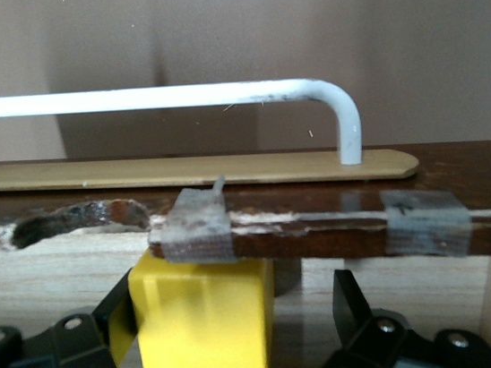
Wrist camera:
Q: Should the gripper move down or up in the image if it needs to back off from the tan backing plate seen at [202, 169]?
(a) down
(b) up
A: (a) down
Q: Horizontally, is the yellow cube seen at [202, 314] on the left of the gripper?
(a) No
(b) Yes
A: (b) Yes
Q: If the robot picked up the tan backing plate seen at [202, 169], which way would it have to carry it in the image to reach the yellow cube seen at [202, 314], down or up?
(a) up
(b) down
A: (b) down
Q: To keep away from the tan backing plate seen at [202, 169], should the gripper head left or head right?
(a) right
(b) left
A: (a) right
